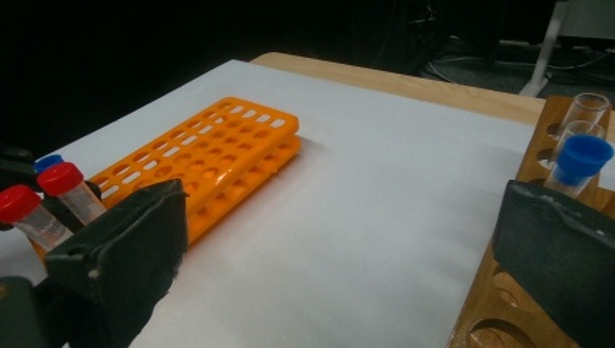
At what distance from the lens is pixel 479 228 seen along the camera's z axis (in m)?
0.25

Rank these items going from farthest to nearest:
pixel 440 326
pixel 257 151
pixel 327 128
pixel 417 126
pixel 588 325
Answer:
pixel 327 128
pixel 417 126
pixel 257 151
pixel 440 326
pixel 588 325

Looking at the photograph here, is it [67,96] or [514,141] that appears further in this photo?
[67,96]

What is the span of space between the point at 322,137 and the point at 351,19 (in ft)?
4.21

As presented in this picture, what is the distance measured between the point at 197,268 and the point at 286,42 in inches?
60.76

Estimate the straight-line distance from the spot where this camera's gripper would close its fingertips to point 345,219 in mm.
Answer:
173

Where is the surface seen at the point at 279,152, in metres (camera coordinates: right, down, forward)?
(-0.029, -0.022, 0.334)

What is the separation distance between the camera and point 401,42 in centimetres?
151.4

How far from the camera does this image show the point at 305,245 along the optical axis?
0.27 meters

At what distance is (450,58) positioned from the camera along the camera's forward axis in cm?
184.7

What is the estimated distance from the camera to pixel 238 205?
1.034ft

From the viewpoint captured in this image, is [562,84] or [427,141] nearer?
[427,141]

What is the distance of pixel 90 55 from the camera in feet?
2.70

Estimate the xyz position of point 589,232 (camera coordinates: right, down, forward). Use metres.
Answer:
(0.055, 0.012, 0.061)

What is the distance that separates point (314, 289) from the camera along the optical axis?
0.23m

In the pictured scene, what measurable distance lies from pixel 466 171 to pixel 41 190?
0.36 meters

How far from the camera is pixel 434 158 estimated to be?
32.0 cm

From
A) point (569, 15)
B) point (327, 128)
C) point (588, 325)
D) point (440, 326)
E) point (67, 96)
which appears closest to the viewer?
point (588, 325)

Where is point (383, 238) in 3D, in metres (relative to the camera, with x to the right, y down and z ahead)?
(0.063, 0.053, 0.258)

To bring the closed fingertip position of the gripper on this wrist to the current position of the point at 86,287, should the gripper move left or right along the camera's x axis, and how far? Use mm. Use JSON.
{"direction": "left", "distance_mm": 47}

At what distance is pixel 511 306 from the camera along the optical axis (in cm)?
12.3

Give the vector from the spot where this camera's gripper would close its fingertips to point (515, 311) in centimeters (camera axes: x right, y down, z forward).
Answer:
(7.3, 4.7, 1.0)

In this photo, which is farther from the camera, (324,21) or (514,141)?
(324,21)

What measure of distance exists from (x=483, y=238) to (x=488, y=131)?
148 millimetres

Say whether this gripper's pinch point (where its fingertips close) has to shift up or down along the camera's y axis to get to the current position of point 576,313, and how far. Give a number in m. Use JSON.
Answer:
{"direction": "down", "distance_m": 0.022}

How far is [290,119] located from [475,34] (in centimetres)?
171.9

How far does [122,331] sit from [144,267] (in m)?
0.01
